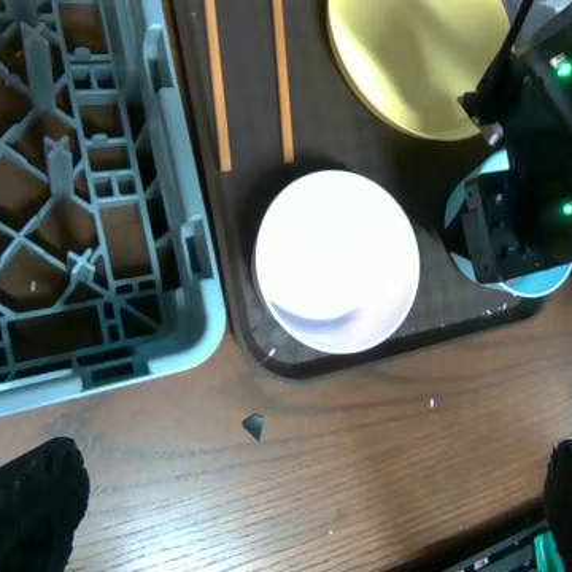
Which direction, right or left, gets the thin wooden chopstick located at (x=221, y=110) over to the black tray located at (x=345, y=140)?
right
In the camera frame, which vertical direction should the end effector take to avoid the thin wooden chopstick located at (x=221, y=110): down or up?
down
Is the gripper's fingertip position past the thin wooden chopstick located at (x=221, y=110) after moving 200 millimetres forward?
no
